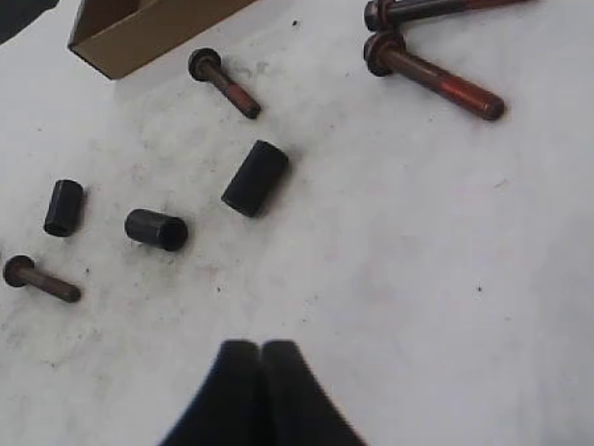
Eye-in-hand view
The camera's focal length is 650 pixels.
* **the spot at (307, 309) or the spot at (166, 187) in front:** the spot at (307, 309)
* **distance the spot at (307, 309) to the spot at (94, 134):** 24.2 centimeters
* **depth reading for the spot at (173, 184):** 35.3 centimeters
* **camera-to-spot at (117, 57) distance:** 44.7 centimeters
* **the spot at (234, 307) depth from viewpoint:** 28.4 centimeters
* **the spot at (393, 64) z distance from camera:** 28.5 centimeters
